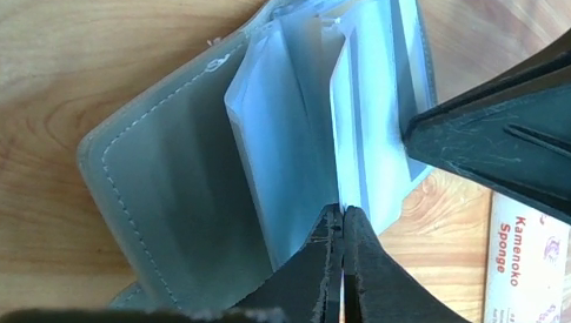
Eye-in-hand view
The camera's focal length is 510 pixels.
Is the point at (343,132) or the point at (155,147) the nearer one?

the point at (155,147)

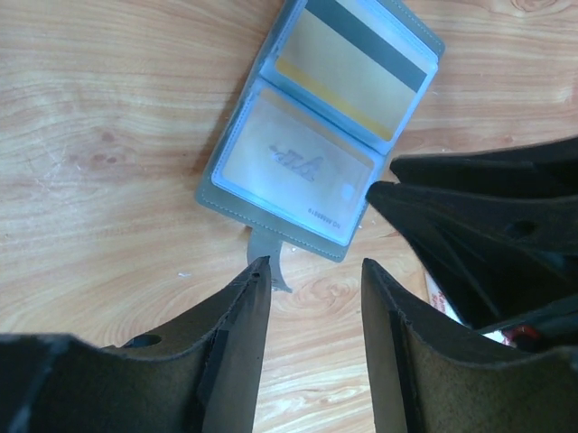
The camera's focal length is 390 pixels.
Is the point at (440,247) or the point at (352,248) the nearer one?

the point at (440,247)

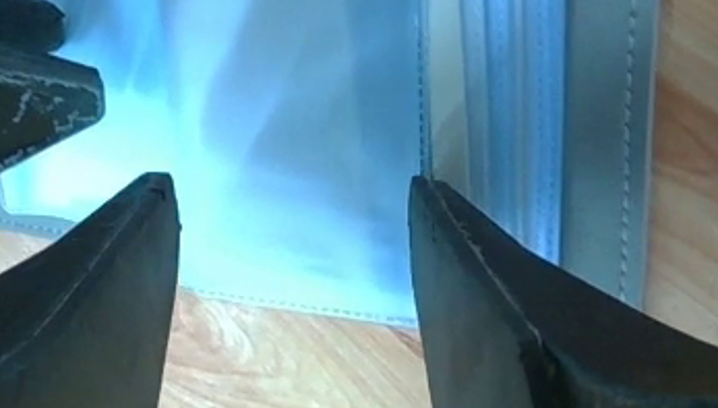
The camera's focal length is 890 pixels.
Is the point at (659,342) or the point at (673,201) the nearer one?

the point at (659,342)

